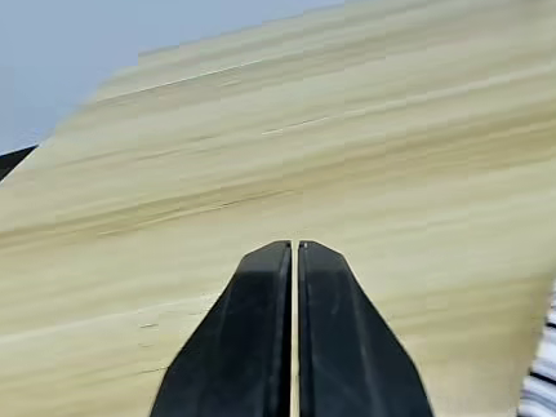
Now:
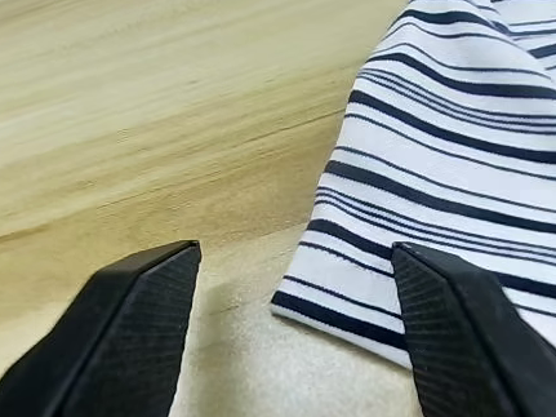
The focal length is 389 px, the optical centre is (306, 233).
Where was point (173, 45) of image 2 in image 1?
[368, 236]
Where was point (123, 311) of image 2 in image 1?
on the gripper
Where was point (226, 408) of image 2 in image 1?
out of view
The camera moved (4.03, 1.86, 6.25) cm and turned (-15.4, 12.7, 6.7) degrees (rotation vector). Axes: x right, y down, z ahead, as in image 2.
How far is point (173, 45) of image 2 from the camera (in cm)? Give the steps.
In image 1: (368, 236)
Lens distortion: small
Corrected for the turn = (368, 236) rotated by (15.4, -12.7, -6.7) degrees = (275, 127)
Disparity in x = 275 - 173 = 102 px
Pixels from centre = 275 - 306 = -31 px
Depth = (focal length · move right - pixels from centre · move ahead) / disparity = (389 · 4.03 - (-31) · 6.25) / 102 = (1567.67 - (-193.75)) / 102 = 1761.42 / 102 = 17.3 cm
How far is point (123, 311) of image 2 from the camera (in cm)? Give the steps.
In image 1: it moves with the camera, so can't triangulate
Estimated depth ≈ 6.2 cm
